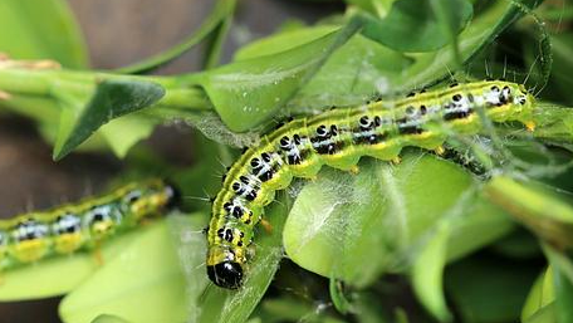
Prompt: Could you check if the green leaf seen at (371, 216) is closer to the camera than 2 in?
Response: no

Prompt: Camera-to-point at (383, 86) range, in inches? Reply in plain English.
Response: Close to 4.9 in.

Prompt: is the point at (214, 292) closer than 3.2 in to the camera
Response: no

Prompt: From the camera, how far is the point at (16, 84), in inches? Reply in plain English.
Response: That's 5.4 in.

